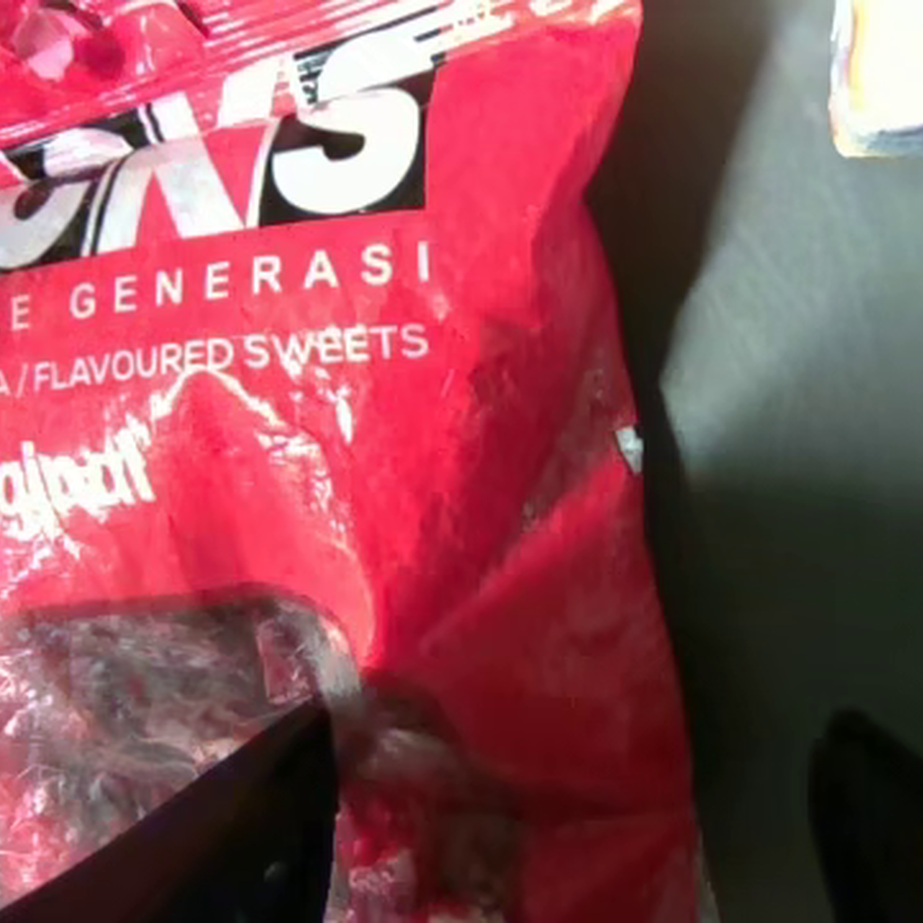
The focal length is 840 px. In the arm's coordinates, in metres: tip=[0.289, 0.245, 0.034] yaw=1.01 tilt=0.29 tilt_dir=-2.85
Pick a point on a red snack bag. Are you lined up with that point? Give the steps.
Red snack bag: at (198, 273)
Spot straight below the gripper: (561, 757)
Gap right in the picture ≈ -0.037 m
Gap up in the picture ≈ 0.053 m
Picture right, in the arm's axes = (cos(yaw), sin(yaw)) = (cos(1.01), sin(1.01)) = (0.532, 0.847)
Picture up, in the arm's axes = (-sin(yaw), cos(yaw)) = (-0.847, 0.532)
Move = gap right * picture right + gap up * picture up = -0.037 * (0.532, 0.847) + 0.053 * (-0.847, 0.532) = (-0.065, -0.003) m
Goal = tip + move = (0.289, 0.245) + (-0.065, -0.003) = (0.224, 0.242) m
Length of the move = sqrt((-0.065)^2 + (-0.003)^2) = 0.065 m
Lined up (within 0.02 m)? 0.065 >= 0.02, so no
